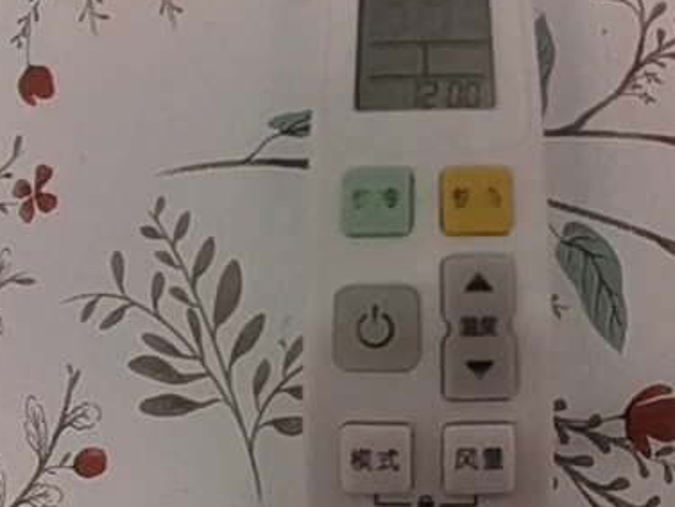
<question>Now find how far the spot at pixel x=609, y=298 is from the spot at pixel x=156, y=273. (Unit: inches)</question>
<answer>3.2 inches</answer>
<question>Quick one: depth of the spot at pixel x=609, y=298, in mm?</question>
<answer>98 millimeters</answer>
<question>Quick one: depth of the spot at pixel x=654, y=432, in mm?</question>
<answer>92 millimeters</answer>
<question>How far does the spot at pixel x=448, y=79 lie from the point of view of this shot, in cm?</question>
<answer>8.9 centimeters</answer>
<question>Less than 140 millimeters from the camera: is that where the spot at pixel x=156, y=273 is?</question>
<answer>Yes</answer>
